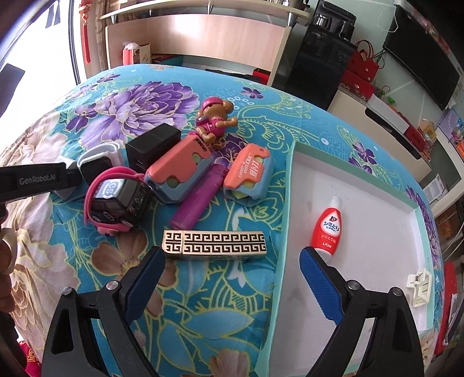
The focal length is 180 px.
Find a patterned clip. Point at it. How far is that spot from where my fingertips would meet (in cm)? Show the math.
Where the fingertips would meet: at (232, 248), depth ≈ 12.9 cm
Patterned clip: at (182, 244), depth ≈ 12.3 cm
Ahead = object depth - fingertip depth = 12.3 - 12.9 = -0.6 cm
Right of the fingertips ≈ -3.6 cm
Down from the fingertips ≈ -0.4 cm
Distance = √(ahead² + right² + down²) = √((-0.6)² + (-3.6)² + (-0.4)²) = 3.7 cm
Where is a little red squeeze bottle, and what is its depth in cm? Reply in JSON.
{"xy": [327, 229], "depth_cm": 14.2}
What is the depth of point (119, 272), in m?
0.112
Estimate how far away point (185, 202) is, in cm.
15.0
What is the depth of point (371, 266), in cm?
14.6
